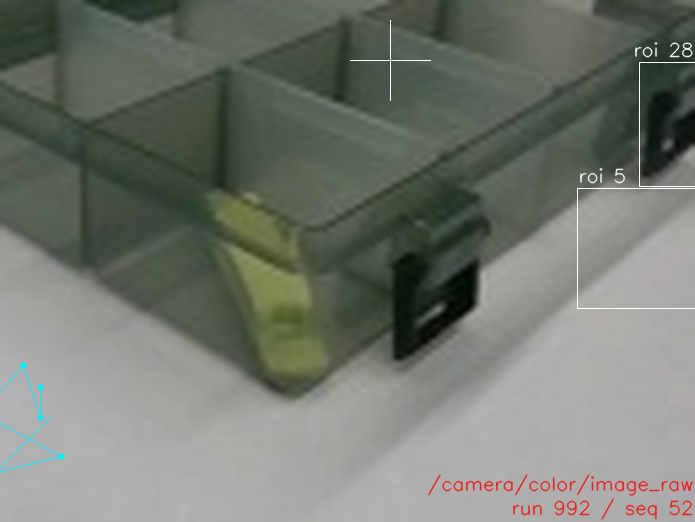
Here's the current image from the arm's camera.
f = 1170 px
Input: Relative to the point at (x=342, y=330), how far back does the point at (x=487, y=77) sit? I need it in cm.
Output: 5.1
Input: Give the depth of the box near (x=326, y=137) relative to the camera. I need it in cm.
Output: 27.0
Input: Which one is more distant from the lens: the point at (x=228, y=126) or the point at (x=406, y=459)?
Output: point at (x=228, y=126)
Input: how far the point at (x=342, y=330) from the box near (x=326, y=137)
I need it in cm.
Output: 4.9
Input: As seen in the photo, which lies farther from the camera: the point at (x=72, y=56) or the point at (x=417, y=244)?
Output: point at (x=72, y=56)
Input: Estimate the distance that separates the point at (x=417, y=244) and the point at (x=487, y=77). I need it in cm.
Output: 7.4
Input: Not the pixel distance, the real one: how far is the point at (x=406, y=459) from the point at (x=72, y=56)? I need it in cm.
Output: 15.4
